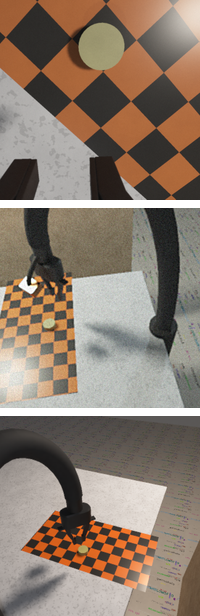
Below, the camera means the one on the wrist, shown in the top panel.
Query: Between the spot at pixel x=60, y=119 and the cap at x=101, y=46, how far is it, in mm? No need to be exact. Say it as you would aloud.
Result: Eighty-nine millimetres.
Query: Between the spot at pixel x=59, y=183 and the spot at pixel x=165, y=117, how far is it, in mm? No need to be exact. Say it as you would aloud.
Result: One hundred forty-seven millimetres.
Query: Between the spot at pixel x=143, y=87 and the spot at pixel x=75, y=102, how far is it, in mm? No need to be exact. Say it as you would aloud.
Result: Seventy-three millimetres.
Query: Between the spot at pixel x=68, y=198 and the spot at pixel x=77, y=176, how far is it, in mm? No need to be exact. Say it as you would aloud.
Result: Thirty-five millimetres.
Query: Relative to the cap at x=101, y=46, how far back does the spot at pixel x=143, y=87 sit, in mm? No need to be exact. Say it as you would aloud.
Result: Thirty-three millimetres.
